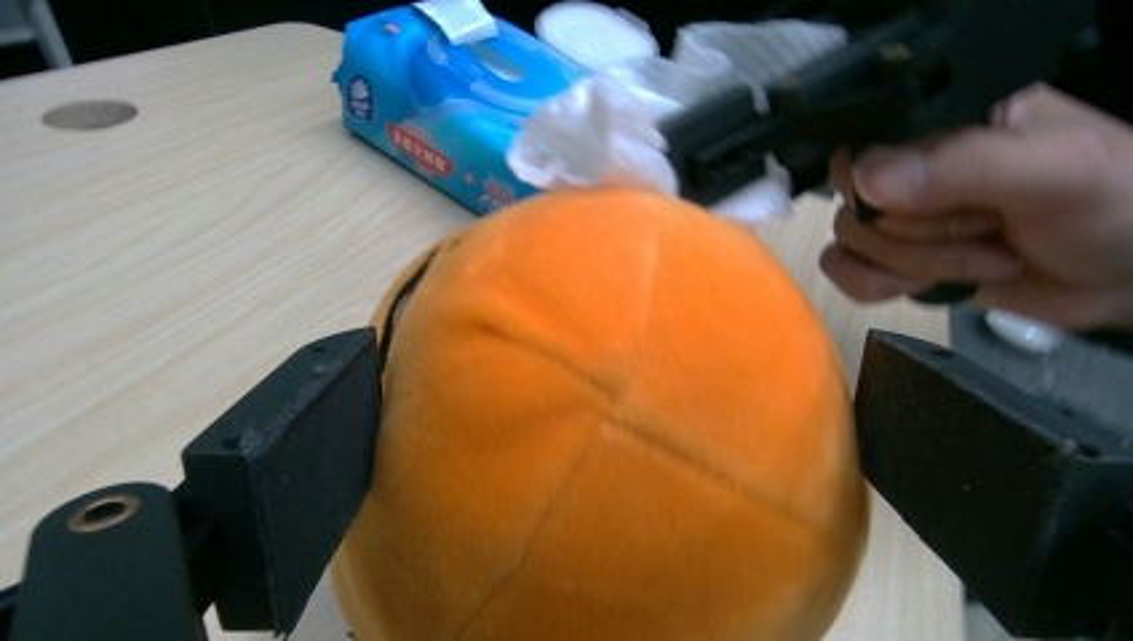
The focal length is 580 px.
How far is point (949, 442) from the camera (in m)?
0.08
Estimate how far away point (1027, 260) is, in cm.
18.1
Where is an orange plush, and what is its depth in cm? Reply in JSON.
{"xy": [615, 500], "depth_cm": 7.7}
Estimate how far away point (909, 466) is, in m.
0.08
